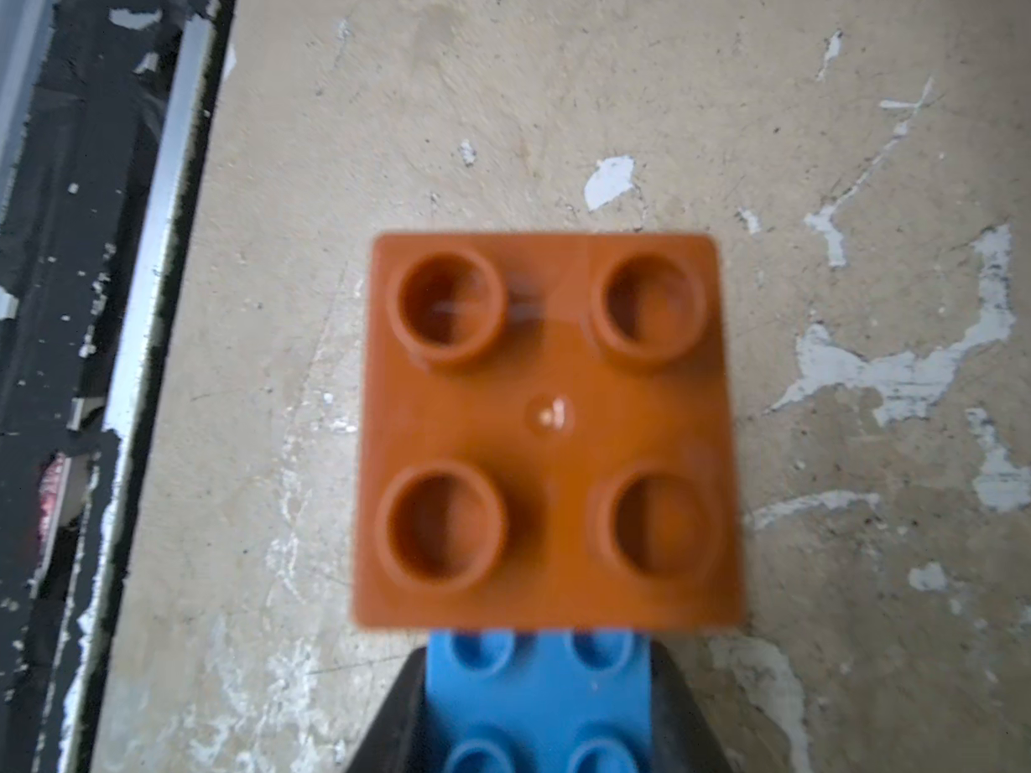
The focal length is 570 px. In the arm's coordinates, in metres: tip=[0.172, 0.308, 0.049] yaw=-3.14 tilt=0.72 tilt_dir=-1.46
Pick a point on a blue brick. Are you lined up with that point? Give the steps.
Blue brick: pixel (536, 743)
Where the gripper would land if lowered straight down: (532, 679)
Offset right in the image ≈ 0.003 m
Offset up in the image ≈ -0.002 m
Image right, in the arm's axes = (cos(yaw), sin(yaw)) = (cos(-3.14), sin(-3.14)) = (-1.000, -0.002)
Image up, in the arm's axes = (-sin(yaw), cos(yaw)) = (0.002, -1.000)
Move = offset right × image right + offset up × image up = 0.003 × (-1.000, -0.002) + (-0.002) × (0.002, -1.000) = (-0.003, 0.002) m
Target = tip + move = (0.172, 0.308) + (-0.003, 0.002) = (0.169, 0.310) m
Distance to move = √((-0.003)² + 0.002²) = 0.004 m
Lined up (within 0.02 m)? 0.004 < 0.02, so yes
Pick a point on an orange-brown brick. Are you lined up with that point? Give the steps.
Orange-brown brick: pixel (553, 431)
Where the gripper would land if lowered straight down: (532, 679)
Offset right in the image ≈ 0.006 m
Offset up in the image ≈ 0.034 m
Image right, in the arm's axes = (cos(yaw), sin(yaw)) = (cos(-3.14), sin(-3.14)) = (-1.000, -0.002)
Image up, in the arm's axes = (-sin(yaw), cos(yaw)) = (0.002, -1.000)
Move = offset right × image right + offset up × image up = 0.006 × (-1.000, -0.002) + 0.034 × (0.002, -1.000) = (-0.006, -0.034) m
Target = tip + move = (0.172, 0.308) + (-0.006, -0.034) = (0.166, 0.274) m
Distance to move = √((-0.006)² + (-0.034)²) = 0.035 m
Lined up (within 0.02 m)? 0.035 ≥ 0.02, so no
